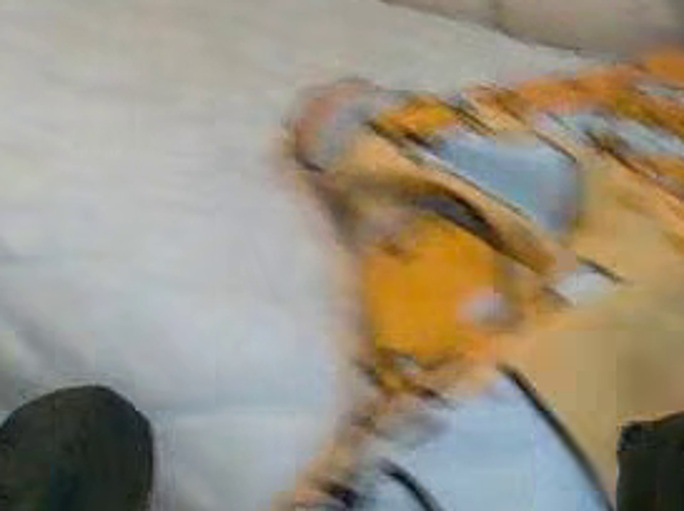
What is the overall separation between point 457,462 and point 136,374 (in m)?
0.206

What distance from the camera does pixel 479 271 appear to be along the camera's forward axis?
58.6 centimetres

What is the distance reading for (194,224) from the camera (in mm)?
696

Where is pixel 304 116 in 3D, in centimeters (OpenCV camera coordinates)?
(-3.0, -10.7, 82.6)

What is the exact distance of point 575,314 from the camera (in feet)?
1.698

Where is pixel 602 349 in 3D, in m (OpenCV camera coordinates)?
(0.120, 0.044, 0.475)

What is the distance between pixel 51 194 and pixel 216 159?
0.519 ft

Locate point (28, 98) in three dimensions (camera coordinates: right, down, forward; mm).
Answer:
(-268, -132, 889)

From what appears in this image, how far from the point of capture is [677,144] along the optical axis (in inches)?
42.71

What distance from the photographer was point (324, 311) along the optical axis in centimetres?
60.5

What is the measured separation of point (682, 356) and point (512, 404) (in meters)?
0.089

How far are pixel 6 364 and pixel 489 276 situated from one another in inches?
11.04

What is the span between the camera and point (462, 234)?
0.622m

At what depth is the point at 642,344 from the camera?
0.477m

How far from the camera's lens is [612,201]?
28.17 inches

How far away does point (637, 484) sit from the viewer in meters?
0.098

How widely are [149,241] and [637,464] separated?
1.917ft

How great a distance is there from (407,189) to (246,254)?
0.111m
